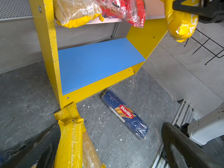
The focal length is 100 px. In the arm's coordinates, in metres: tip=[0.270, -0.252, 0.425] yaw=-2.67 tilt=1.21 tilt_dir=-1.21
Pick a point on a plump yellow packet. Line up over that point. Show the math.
Plump yellow packet: at (179, 24)
Spot straight below the gripper: (81, 159)
Gap right in the image ≈ 0.147 m
Gap up in the image ≈ 0.197 m
Image right, in the arm's axes = (cos(yaw), sin(yaw)) = (cos(-2.67), sin(-2.67)) = (-0.891, -0.454)
Image up, in the arm's axes = (-sin(yaw), cos(yaw)) = (0.454, -0.891)
Move = gap right × image right + gap up × image up = 0.147 × (-0.891, -0.454) + 0.197 × (0.454, -0.891) = (-0.042, -0.242) m
New position = tip + move = (0.270, -0.252) + (-0.042, -0.242) = (0.228, -0.494) m
Length of the move = √((-0.042)² + (-0.242)²) = 0.246 m
Lined up before moving (within 0.02 m)? 0.246 ≥ 0.02, so no
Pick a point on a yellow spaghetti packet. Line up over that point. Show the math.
Yellow spaghetti packet: at (70, 143)
Spot straight below the gripper: (81, 159)
Gap right in the image ≈ -0.045 m
Gap up in the image ≈ 0.037 m
Image right, in the arm's axes = (cos(yaw), sin(yaw)) = (cos(-2.67), sin(-2.67)) = (-0.891, -0.454)
Image up, in the arm's axes = (-sin(yaw), cos(yaw)) = (0.454, -0.891)
Move = gap right × image right + gap up × image up = -0.045 × (-0.891, -0.454) + 0.037 × (0.454, -0.891) = (0.057, -0.013) m
New position = tip + move = (0.270, -0.252) + (0.057, -0.013) = (0.327, -0.265) m
Length of the move = √(0.057² + (-0.013)²) = 0.058 m
Lined up before moving (within 0.02 m)? 0.058 ≥ 0.02, so no
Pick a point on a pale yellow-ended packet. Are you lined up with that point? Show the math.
Pale yellow-ended packet: at (74, 5)
Spot straight below the gripper: (81, 159)
Gap right in the image ≈ -0.066 m
Gap up in the image ≈ 0.150 m
Image right, in the arm's axes = (cos(yaw), sin(yaw)) = (cos(-2.67), sin(-2.67)) = (-0.891, -0.454)
Image up, in the arm's axes = (-sin(yaw), cos(yaw)) = (0.454, -0.891)
Move = gap right × image right + gap up × image up = -0.066 × (-0.891, -0.454) + 0.150 × (0.454, -0.891) = (0.127, -0.104) m
New position = tip + move = (0.270, -0.252) + (0.127, -0.104) = (0.397, -0.356) m
Length of the move = √(0.127² + (-0.104)²) = 0.164 m
Lined up (within 0.02 m)? 0.164 ≥ 0.02, so no
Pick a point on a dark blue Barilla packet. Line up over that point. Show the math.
Dark blue Barilla packet: at (125, 114)
Spot straight below the gripper: (81, 159)
Gap right in the image ≈ 0.181 m
Gap up in the image ≈ 0.163 m
Image right, in the arm's axes = (cos(yaw), sin(yaw)) = (cos(-2.67), sin(-2.67)) = (-0.891, -0.454)
Image up, in the arm's axes = (-sin(yaw), cos(yaw)) = (0.454, -0.891)
Move = gap right × image right + gap up × image up = 0.181 × (-0.891, -0.454) + 0.163 × (0.454, -0.891) = (-0.087, -0.227) m
New position = tip + move = (0.270, -0.252) + (-0.087, -0.227) = (0.183, -0.479) m
Length of the move = √((-0.087)² + (-0.227)²) = 0.243 m
Lined up before moving (within 0.02 m)? 0.243 ≥ 0.02, so no
